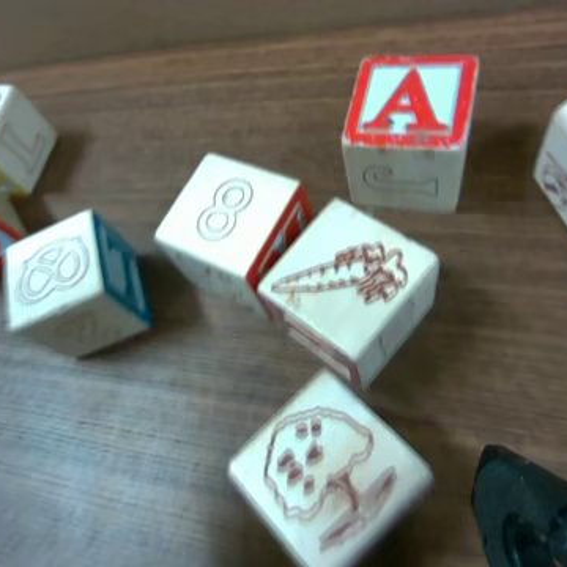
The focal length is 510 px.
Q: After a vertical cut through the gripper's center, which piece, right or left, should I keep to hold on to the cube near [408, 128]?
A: Right.
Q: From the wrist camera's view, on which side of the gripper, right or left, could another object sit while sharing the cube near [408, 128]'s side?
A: Right.
